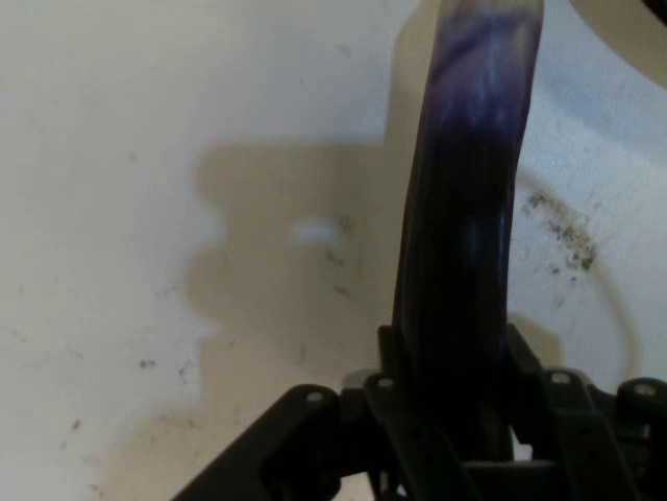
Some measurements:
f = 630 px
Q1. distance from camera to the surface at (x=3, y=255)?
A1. 260 millimeters.

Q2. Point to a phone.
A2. Not in view.

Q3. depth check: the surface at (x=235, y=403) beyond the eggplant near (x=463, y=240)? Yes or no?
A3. Yes.

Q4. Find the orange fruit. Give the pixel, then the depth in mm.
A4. Not in this picture.

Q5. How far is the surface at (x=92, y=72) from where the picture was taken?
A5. 246 millimeters.

